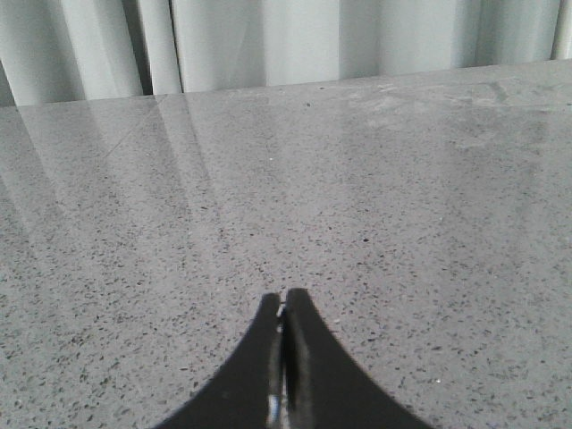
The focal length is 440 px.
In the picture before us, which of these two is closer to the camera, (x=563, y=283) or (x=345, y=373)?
(x=345, y=373)

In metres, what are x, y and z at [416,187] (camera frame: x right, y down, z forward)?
(0.099, -0.013, 0.330)

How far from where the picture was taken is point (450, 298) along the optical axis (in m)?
0.222

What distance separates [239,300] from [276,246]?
2.06 inches

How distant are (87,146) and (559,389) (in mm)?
464

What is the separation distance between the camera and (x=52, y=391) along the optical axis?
19.5 centimetres

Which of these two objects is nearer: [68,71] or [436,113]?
[436,113]

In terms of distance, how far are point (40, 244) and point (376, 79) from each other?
484 millimetres

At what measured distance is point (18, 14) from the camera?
24.40 inches

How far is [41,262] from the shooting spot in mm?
286

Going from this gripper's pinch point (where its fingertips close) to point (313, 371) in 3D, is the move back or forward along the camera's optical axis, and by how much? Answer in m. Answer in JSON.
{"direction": "back", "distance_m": 0.040}

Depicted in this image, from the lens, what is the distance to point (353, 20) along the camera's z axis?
60.7 centimetres

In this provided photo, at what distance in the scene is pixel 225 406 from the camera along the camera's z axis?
6.6 cm

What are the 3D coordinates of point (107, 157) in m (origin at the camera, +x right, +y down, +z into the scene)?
(-0.176, -0.047, 0.445)

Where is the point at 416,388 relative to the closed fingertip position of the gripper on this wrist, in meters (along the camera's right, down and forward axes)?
(0.051, 0.043, 0.063)

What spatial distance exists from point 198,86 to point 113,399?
0.528 m

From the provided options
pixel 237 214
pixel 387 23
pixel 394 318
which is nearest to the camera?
pixel 394 318

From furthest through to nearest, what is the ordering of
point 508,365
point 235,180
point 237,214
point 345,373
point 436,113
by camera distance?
point 436,113
point 235,180
point 237,214
point 508,365
point 345,373

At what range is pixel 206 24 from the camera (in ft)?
1.993

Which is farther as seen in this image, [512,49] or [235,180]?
[512,49]

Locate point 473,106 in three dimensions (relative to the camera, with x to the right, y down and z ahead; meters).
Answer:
(0.205, -0.105, 0.478)

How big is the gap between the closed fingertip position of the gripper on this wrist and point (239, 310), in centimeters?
11.8

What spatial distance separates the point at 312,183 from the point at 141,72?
0.425 meters

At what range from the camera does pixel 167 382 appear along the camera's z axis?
7.62 inches

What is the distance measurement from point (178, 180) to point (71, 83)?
42.6cm

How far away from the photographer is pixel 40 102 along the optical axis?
0.675 metres

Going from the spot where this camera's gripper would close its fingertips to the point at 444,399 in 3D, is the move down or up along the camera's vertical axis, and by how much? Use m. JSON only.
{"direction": "down", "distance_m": 0.045}
